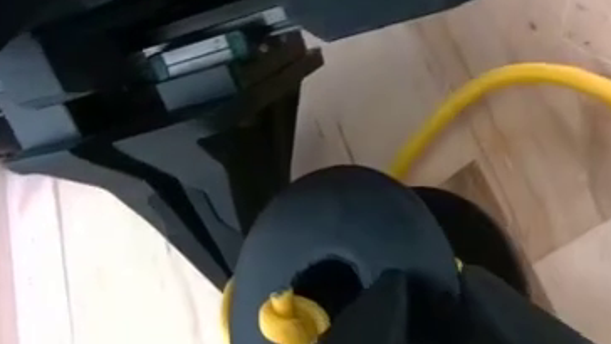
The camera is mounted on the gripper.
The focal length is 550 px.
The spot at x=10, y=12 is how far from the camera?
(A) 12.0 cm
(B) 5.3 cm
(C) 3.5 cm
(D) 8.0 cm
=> (A) 12.0 cm
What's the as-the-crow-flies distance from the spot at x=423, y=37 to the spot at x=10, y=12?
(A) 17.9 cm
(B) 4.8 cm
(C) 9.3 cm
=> (C) 9.3 cm
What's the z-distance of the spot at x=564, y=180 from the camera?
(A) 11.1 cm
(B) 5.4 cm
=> (A) 11.1 cm
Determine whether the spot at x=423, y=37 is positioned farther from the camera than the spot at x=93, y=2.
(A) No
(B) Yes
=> (B) Yes
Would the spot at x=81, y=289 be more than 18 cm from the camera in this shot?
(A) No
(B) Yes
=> (B) Yes
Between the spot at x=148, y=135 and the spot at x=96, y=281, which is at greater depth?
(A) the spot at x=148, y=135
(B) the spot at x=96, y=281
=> (B) the spot at x=96, y=281
